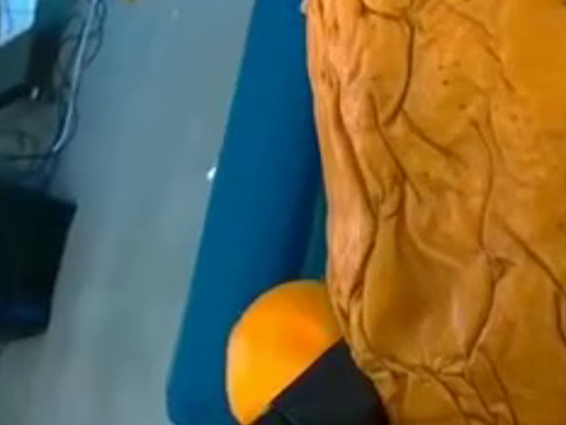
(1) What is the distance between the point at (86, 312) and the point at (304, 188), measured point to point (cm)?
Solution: roughly 218.5 centimeters
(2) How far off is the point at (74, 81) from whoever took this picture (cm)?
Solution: Somewhere near 300.7 centimeters.
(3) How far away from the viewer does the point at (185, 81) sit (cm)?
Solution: Close to 240.8 centimeters.
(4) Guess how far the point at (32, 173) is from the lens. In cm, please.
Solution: Depth: 299.4 centimeters.
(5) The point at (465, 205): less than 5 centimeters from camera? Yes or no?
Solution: no
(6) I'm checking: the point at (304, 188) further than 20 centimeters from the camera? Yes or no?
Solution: yes
